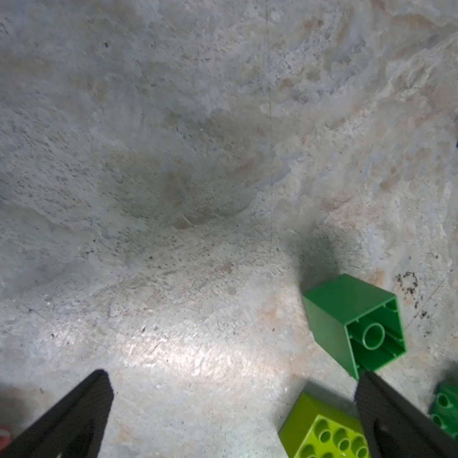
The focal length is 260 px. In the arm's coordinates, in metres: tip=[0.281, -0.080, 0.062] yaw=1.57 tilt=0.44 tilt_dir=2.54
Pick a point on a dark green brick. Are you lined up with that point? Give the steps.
Dark green brick: at (354, 324)
Spot straight below the gripper: (208, 314)
Error right in the picture ~ 0.071 m
Error up in the picture ~ 0.000 m
Picture right, in the arm's axes = (cos(yaw), sin(yaw)) = (cos(1.57), sin(1.57)) = (0.001, 1.000)
Picture up, in the arm's axes = (-sin(yaw), cos(yaw)) = (-1.000, 0.001)
Move = error right * picture right + error up * picture up = 0.071 * (0.001, 1.000) + 0.000 * (-1.000, 0.001) = (0.000, 0.071) m
Target = tip + move = (0.281, -0.080) + (0.000, 0.071) = (0.281, -0.009) m
Distance to move = sqrt(0.000**2 + 0.071**2) = 0.071 m
Lined up (within 0.02 m)? 0.071 >= 0.02, so no
